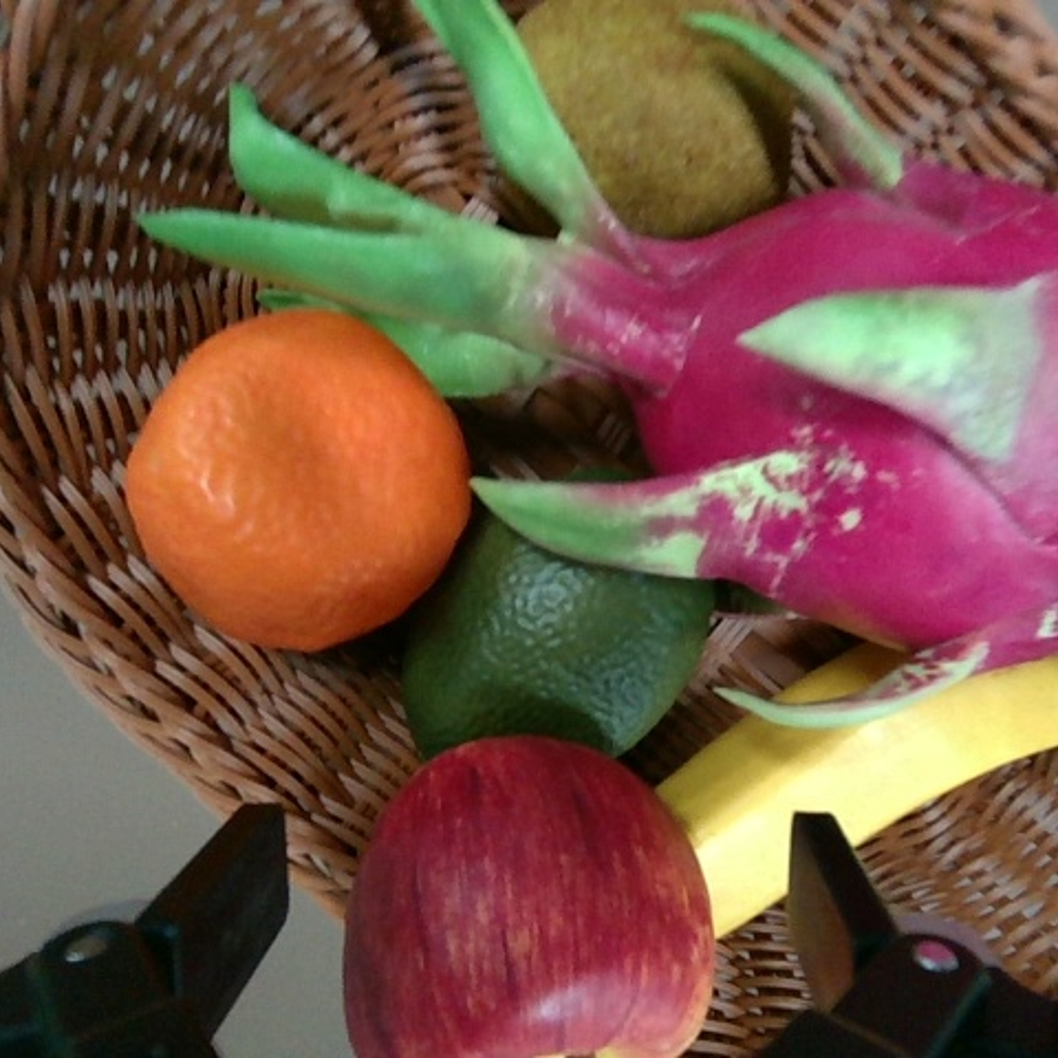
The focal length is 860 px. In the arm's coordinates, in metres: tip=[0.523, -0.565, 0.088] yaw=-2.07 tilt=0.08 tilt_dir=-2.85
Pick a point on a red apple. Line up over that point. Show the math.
Red apple: at (532, 904)
Where the gripper would land: (539, 861)
Error right in the picture ~ -0.002 m
Error up in the picture ~ 0.005 m (as if seen from straight overhead; perspective puts the point's pixel below the landing spot)
Picture right, in the arm's axes = (cos(yaw), sin(yaw)) = (cos(-2.07), sin(-2.07)) = (-0.479, -0.878)
Picture up, in the arm's axes = (-sin(yaw), cos(yaw)) = (0.878, -0.479)
Move = error right * picture right + error up * picture up = -0.002 * (-0.479, -0.878) + 0.005 * (0.878, -0.479) = (0.005, -0.001) m
Goal = tip + move = (0.523, -0.565) + (0.005, -0.001) = (0.528, -0.566) m
Distance to move = sqrt(0.005**2 + (-0.001)**2) = 0.005 m
Lined up to begin with (within 0.02 m)? 0.005 < 0.02, so yes
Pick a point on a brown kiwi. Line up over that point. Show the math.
Brown kiwi: at (653, 111)
Where the gripper would land: (539, 861)
Error right in the picture ~ 0.027 m
Error up in the picture ~ 0.146 m
Picture right, in the arm's axes = (cos(yaw), sin(yaw)) = (cos(-2.07), sin(-2.07)) = (-0.479, -0.878)
Picture up, in the arm's axes = (-sin(yaw), cos(yaw)) = (0.878, -0.479)
Move = error right * picture right + error up * picture up = 0.027 * (-0.479, -0.878) + 0.146 * (0.878, -0.479) = (0.115, -0.094) m
Goal = tip + move = (0.523, -0.565) + (0.115, -0.094) = (0.638, -0.659) m
Distance to move = sqrt(0.115**2 + (-0.094)**2) = 0.149 m
Lined up to begin with (within 0.02 m)? 0.149 >= 0.02, so no
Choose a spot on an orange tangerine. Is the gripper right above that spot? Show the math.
Orange tangerine: at (300, 474)
Where the gripper would land: (539, 861)
Error right in the picture ~ -0.041 m
Error up in the picture ~ 0.076 m
Picture right, in the arm's axes = (cos(yaw), sin(yaw)) = (cos(-2.07), sin(-2.07)) = (-0.479, -0.878)
Picture up, in the arm's axes = (-sin(yaw), cos(yaw)) = (0.878, -0.479)
Move = error right * picture right + error up * picture up = -0.041 * (-0.479, -0.878) + 0.076 * (0.878, -0.479) = (0.086, 0.000) m
Goal = tip + move = (0.523, -0.565) + (0.086, 0.000) = (0.609, -0.565) m
Distance to move = sqrt(0.086**2 + 0.000**2) = 0.086 m
Lined up (within 0.02 m)? 0.086 >= 0.02, so no
